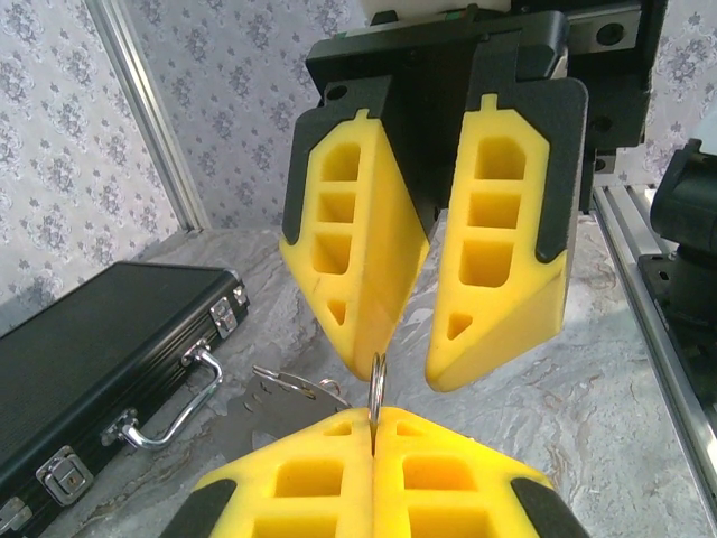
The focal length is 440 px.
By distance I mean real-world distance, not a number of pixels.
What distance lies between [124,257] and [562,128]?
79.1 centimetres

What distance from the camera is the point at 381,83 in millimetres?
119

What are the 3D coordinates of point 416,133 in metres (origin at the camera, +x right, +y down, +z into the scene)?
(0.016, -0.043, 0.138)

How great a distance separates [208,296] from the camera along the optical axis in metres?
0.458

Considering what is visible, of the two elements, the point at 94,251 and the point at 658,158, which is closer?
the point at 658,158

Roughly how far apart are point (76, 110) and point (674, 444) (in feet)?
2.729

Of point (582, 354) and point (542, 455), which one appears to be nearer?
point (542, 455)

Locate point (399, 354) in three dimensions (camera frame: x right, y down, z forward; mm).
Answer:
(34, 81, 421)

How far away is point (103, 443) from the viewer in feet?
1.155

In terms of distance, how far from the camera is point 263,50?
2.221 ft

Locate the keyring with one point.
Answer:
(378, 387)

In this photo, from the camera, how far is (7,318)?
0.567 meters

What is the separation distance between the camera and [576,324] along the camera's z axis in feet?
1.351

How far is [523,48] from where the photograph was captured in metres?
0.101

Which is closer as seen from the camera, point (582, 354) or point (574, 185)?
point (574, 185)

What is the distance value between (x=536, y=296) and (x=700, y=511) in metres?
0.271

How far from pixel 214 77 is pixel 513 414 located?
2.241 ft

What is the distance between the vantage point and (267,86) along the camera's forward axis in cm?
70.6
